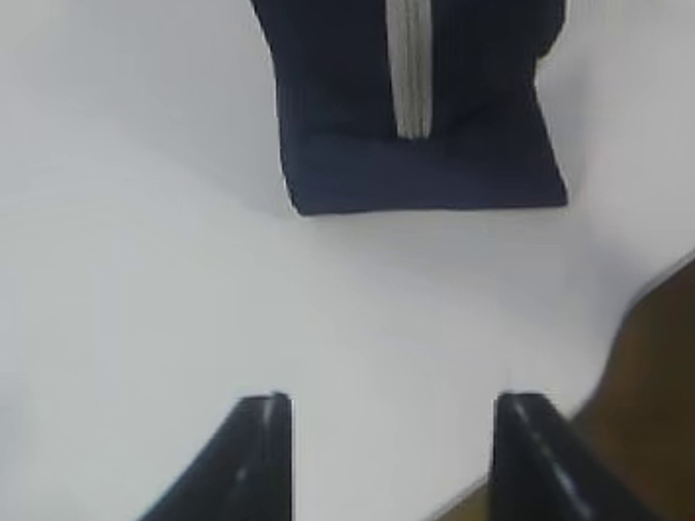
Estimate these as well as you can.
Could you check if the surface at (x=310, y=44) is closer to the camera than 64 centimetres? Yes.
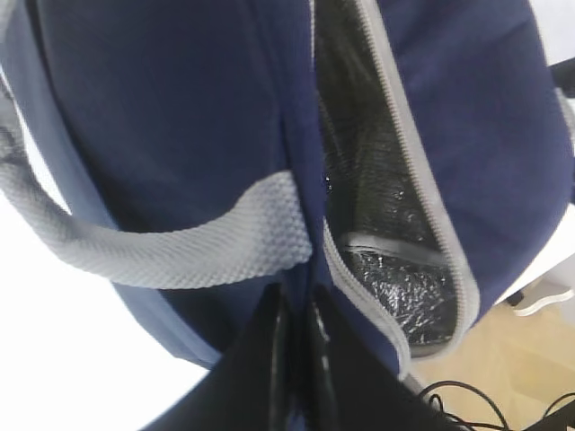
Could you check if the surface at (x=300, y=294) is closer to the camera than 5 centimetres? No.
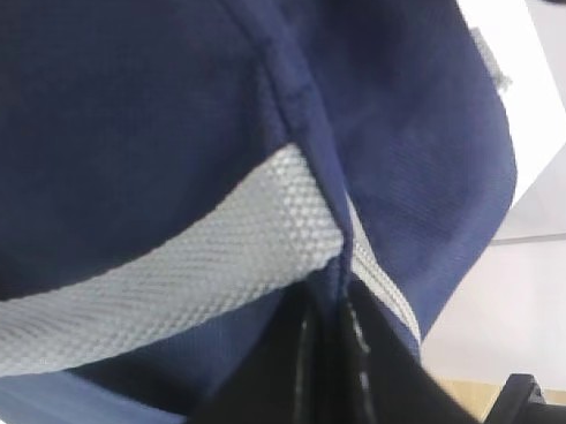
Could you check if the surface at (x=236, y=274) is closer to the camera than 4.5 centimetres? No.
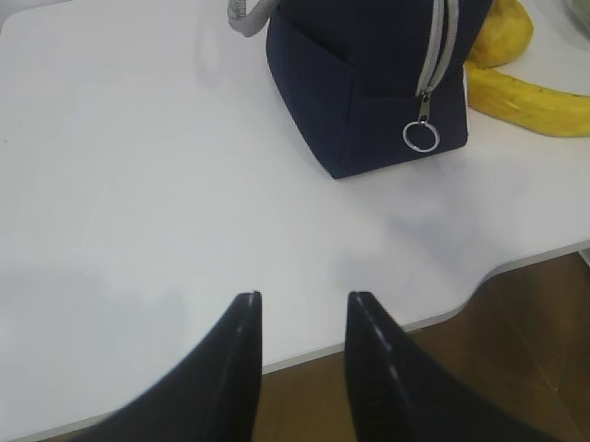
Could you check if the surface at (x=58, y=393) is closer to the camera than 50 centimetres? Yes.
